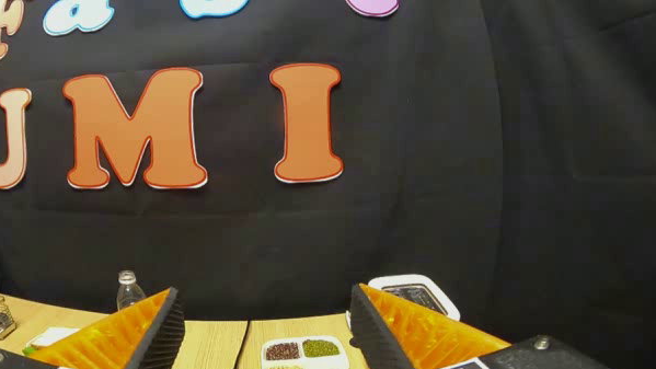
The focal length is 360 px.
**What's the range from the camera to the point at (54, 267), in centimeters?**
68.8 centimeters

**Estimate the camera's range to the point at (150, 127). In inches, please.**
28.0 inches

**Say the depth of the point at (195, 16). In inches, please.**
28.3 inches

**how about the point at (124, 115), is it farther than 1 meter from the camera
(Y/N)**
N

